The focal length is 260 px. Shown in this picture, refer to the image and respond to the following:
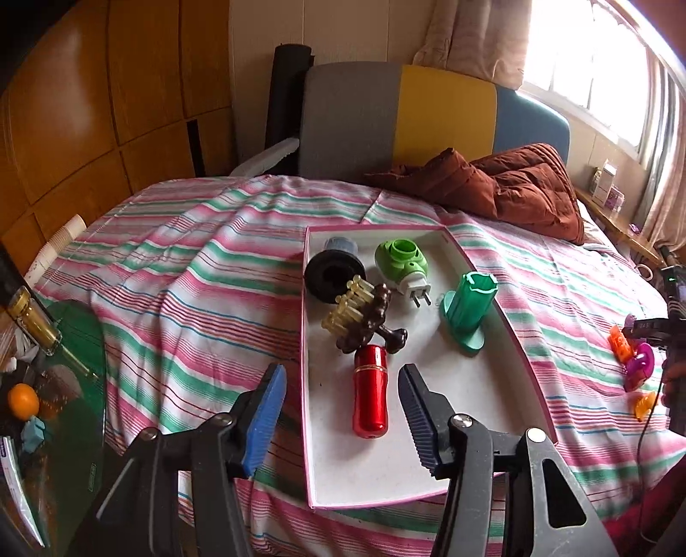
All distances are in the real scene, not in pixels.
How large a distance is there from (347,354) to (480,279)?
5.52 inches

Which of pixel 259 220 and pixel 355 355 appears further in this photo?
pixel 259 220

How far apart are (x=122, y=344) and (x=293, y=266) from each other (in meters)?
0.225

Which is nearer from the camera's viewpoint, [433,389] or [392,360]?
[433,389]

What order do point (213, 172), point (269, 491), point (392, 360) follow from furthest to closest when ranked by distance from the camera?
point (213, 172)
point (392, 360)
point (269, 491)

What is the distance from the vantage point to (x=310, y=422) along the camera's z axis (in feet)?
0.584

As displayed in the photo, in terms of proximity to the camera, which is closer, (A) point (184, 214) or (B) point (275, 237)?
(B) point (275, 237)

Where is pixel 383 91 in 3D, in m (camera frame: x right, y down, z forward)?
(0.161, -0.777, 0.747)

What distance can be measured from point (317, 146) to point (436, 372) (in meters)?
0.999

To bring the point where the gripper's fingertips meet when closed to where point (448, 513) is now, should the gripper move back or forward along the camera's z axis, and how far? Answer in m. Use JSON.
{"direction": "back", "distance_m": 0.088}

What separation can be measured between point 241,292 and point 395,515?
265mm

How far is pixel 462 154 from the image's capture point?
80.1cm

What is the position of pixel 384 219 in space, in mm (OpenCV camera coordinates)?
(69, -125, 396)

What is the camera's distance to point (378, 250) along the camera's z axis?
285mm

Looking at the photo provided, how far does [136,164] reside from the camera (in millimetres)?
650

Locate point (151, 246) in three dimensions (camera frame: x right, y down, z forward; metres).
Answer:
(-0.318, -0.089, 0.355)

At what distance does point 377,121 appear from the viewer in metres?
0.816

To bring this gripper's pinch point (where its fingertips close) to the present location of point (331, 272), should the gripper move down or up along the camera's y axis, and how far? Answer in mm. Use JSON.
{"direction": "up", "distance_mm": 61}

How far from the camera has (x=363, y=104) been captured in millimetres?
791

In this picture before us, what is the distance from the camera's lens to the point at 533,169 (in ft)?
1.591

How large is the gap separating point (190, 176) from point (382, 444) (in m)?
1.264

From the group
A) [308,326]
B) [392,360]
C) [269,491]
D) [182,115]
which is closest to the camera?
[269,491]

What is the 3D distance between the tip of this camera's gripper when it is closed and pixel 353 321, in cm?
6.7

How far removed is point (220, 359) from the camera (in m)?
0.222

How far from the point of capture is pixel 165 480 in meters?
0.051

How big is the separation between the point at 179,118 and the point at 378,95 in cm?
82.2

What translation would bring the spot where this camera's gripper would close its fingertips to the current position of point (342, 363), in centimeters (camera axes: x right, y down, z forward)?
(0.2, 1.9, 8.9)
